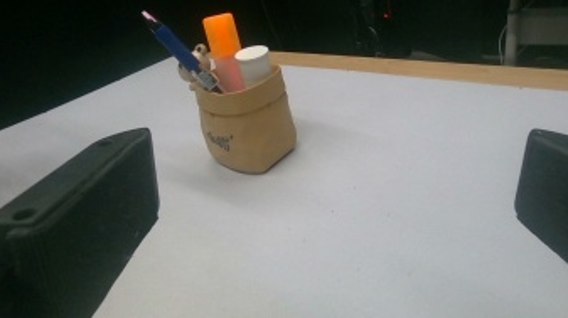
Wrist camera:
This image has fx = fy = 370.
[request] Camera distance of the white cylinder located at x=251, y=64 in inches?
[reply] 11.0 inches
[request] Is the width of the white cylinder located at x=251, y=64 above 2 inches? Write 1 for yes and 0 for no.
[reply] 0
